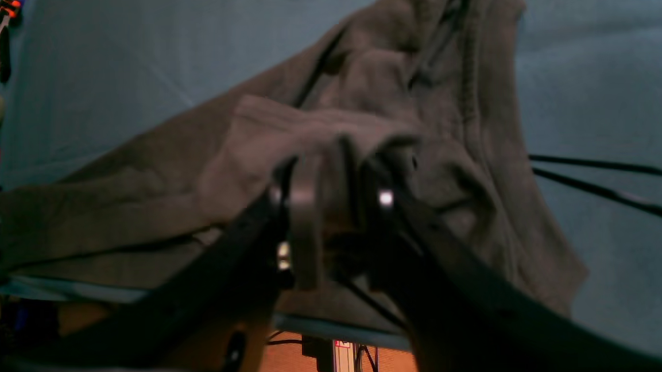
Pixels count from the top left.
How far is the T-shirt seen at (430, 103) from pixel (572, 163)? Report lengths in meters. Approx. 0.080 m
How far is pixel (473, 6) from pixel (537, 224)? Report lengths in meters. Approx. 0.123 m
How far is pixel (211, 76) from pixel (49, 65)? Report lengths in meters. Approx. 0.386 m
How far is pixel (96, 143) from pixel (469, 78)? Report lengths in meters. Approx. 0.436 m
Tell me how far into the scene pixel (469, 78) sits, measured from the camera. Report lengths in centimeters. Approx. 17.6 cm
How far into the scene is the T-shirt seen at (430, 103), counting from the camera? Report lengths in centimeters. Approx. 18.6 cm
